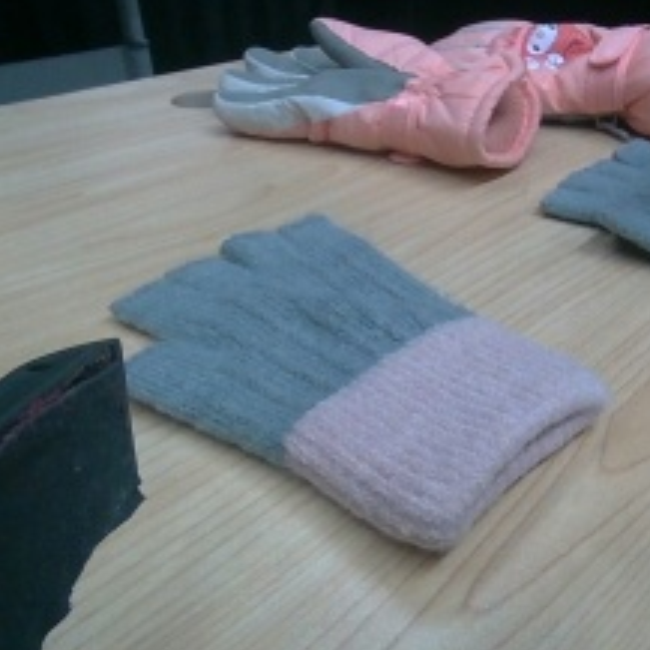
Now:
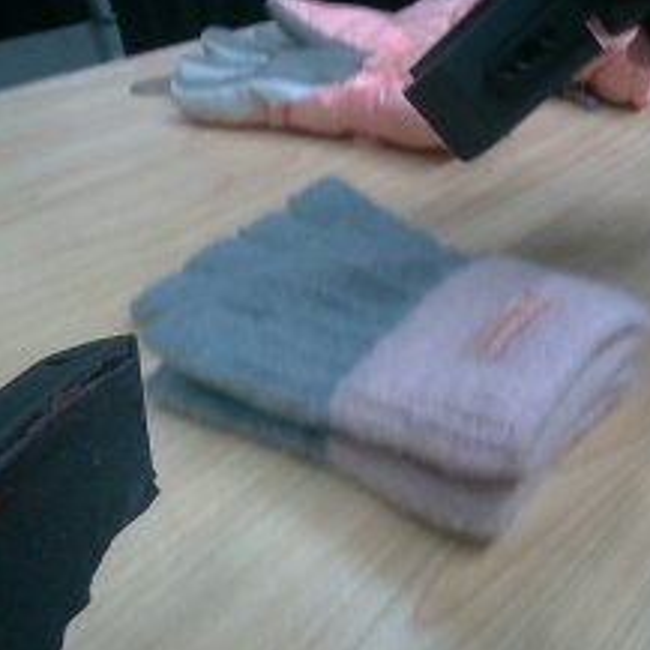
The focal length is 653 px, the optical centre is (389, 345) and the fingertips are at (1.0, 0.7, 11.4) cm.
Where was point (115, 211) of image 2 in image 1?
[158, 210]
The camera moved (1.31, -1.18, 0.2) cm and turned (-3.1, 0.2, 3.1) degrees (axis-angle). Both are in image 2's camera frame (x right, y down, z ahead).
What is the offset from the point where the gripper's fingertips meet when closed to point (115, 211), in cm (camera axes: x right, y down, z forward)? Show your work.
Same point in image 1: (158, 210)
Lens distortion: small
Corrected for the turn = (158, 210) rotated by (3.1, -0.2, -3.1) degrees = (145, 186)
Parallax in x = 145 - 115 = 30 px
Pixels from centre = 145 - 389 = -244 px
Depth = (focal length * move right - pixels from centre * move ahead) / parallax = (653 * 1.31 - (-244) * 0.2) / 30 = (855.43 - (-48.8)) / 30 = 904.23 / 30 = 30.1 cm
Right of the camera = (x - centre x) * depth / focal length = (115 - 389) * 30.1 / 653 = -12.6 cm
Down from the camera = (y - centre y) * depth / focal length = (211 - 345) * 30.1 / 653 = -6.2 cm
Offset = (right, down, depth) - fingertips = (-12.6, -6.2, 30.1) - (1.0, 0.7, 11.4) = (-13.6, -6.9, 18.7) cm
Between the fingers? no
